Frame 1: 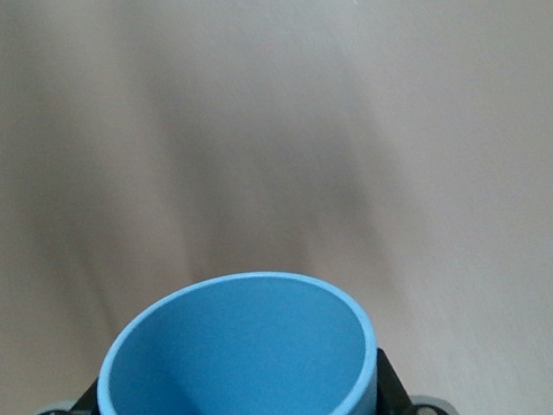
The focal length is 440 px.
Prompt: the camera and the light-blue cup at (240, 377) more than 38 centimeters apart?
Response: No.

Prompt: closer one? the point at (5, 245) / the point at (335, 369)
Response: point at (335, 369)

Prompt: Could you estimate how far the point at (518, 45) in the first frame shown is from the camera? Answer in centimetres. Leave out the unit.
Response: 24.0

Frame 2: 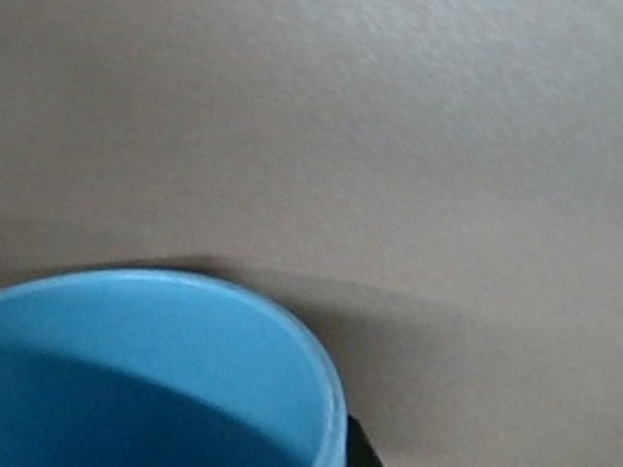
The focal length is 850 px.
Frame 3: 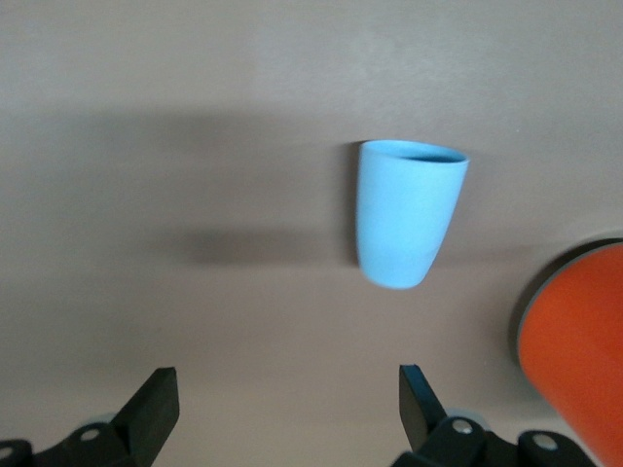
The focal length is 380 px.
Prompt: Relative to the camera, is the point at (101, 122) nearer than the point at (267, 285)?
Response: Yes.

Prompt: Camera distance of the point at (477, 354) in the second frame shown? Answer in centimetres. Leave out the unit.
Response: 17.1

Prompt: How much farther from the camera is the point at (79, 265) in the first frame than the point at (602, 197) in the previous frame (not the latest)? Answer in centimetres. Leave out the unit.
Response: 12.7

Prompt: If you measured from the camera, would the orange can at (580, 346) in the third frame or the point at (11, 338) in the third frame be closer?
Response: orange can at (580, 346) in the third frame

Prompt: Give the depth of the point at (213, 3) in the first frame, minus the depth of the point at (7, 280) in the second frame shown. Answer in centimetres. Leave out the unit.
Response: 13.2

